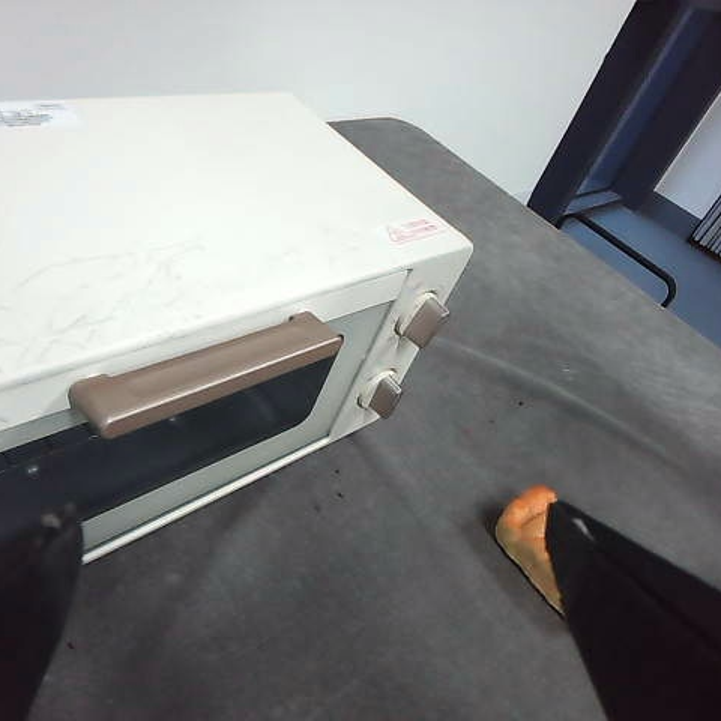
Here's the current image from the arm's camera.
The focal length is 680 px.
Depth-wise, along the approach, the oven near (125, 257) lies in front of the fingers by 22 centimetres.
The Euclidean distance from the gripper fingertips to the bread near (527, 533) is 44 centimetres.
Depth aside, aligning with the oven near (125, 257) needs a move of 9 centimetres to the left and 0 centimetres up.
